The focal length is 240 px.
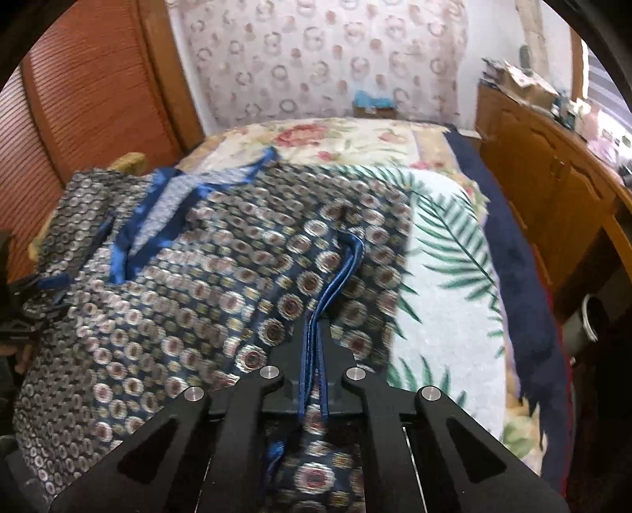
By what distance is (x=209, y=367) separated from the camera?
12.7 cm

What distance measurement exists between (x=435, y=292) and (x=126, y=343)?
0.232 m

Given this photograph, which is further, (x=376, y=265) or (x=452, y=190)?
(x=452, y=190)

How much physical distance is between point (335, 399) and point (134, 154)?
53.8 cm

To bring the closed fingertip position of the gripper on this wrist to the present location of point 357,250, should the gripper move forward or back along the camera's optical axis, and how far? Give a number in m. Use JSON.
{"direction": "forward", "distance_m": 0.027}

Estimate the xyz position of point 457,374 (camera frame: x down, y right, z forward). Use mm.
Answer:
(63, 81, 106)

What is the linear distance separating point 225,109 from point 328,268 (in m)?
2.347

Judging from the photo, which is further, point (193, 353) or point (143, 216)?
point (143, 216)

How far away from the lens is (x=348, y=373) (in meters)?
0.076

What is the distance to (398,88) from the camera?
1449 mm

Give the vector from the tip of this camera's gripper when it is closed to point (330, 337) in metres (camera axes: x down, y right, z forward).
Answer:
(-0.003, 0.008, -0.027)

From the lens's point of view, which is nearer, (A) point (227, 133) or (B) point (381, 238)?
(B) point (381, 238)

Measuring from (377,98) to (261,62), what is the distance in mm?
993

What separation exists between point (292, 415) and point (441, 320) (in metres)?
0.109

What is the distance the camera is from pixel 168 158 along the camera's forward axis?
1.129 meters

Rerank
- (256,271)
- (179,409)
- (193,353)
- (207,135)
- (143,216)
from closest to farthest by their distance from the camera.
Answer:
(179,409) < (193,353) < (256,271) < (143,216) < (207,135)

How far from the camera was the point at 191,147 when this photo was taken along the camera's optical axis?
4.125ft

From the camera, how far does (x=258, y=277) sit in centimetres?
16.0

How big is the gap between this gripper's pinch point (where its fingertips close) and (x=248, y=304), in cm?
4.5

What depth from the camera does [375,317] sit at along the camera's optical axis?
0.434 ft

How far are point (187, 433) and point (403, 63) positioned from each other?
210.5 cm

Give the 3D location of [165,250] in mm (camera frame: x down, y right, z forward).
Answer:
(-11, -145, 214)

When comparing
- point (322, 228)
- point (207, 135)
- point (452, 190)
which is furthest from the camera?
point (207, 135)

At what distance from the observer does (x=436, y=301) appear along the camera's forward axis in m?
0.139

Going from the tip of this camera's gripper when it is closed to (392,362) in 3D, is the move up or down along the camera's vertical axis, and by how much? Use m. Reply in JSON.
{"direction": "down", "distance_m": 0.020}

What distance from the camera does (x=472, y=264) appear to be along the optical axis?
0.488 feet

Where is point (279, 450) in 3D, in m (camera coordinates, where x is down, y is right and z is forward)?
(0.087, -0.014, 0.086)
